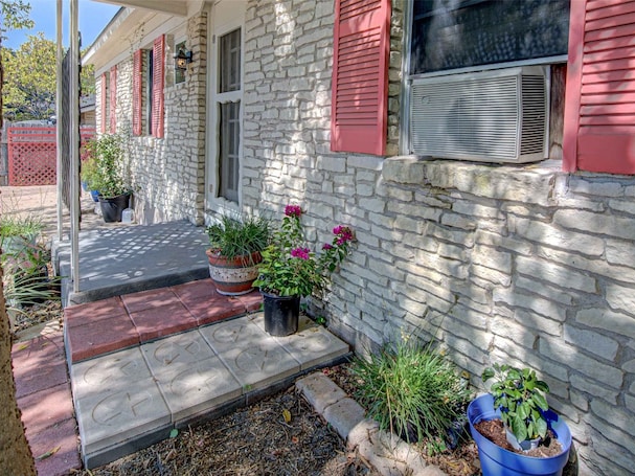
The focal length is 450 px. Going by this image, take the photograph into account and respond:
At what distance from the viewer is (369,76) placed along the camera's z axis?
2.77 metres

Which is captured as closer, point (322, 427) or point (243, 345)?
point (322, 427)

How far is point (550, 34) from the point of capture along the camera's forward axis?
1958 millimetres

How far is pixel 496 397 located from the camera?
1.92 m

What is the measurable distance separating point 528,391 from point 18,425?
6.01ft

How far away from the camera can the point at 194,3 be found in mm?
5530

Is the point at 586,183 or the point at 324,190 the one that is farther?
the point at 324,190

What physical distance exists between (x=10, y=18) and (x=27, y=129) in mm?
3888

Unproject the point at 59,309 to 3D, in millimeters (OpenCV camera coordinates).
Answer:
(-2340, 644, 4084)

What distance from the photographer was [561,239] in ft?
6.11

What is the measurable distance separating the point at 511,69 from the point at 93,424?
261 cm

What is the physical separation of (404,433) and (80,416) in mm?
1629

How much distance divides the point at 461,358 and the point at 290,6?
2.96 meters

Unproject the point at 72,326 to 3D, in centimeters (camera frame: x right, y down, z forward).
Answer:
(-169, 61, 312)

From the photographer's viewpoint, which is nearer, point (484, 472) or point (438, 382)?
point (484, 472)

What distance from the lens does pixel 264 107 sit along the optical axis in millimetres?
4126

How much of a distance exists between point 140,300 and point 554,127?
3.11 m

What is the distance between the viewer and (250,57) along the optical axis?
4.34m

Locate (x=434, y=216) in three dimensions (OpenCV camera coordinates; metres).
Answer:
(0.63, -0.12, 2.45)

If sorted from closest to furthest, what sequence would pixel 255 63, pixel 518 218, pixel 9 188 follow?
1. pixel 518 218
2. pixel 255 63
3. pixel 9 188

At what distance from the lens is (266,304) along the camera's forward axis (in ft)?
10.4

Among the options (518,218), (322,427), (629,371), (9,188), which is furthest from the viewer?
(9,188)

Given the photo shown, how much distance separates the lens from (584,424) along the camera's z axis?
6.11 feet
